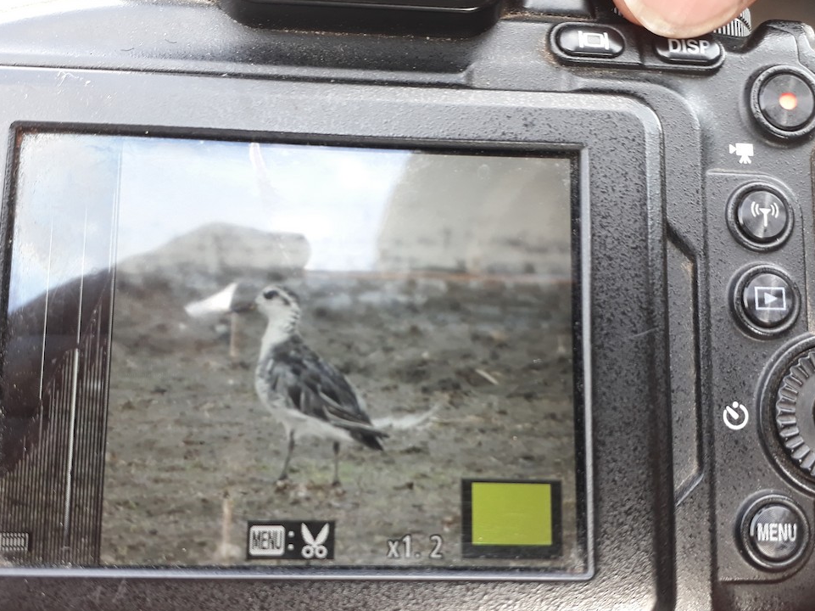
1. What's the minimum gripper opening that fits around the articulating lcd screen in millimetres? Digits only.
61
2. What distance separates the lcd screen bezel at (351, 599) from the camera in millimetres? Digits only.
116
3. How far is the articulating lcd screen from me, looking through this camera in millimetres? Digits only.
117
